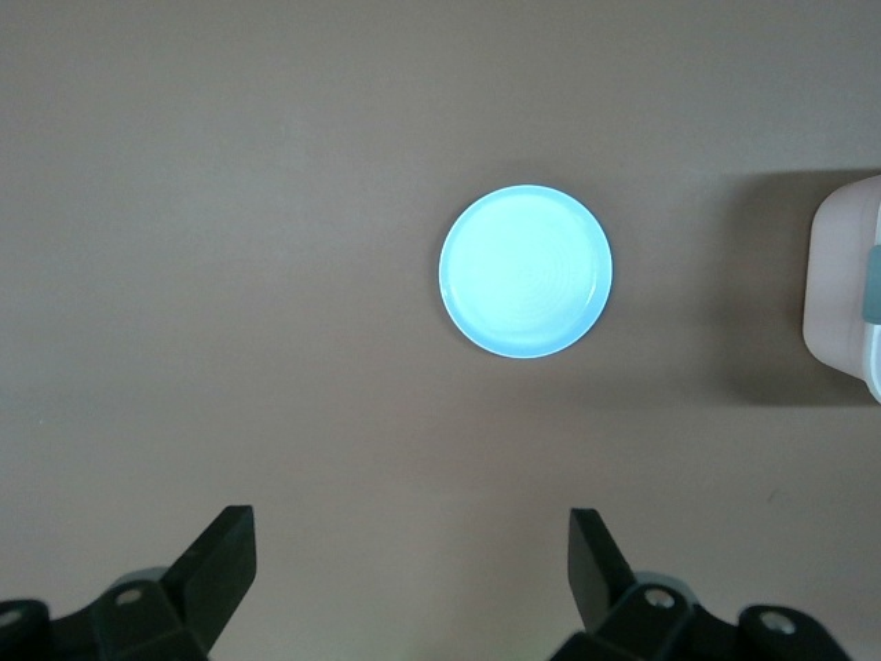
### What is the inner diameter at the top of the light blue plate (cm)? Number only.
17

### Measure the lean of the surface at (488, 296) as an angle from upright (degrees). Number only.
89

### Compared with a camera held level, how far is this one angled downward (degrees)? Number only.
81

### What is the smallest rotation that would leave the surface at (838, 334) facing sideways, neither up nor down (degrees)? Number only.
10

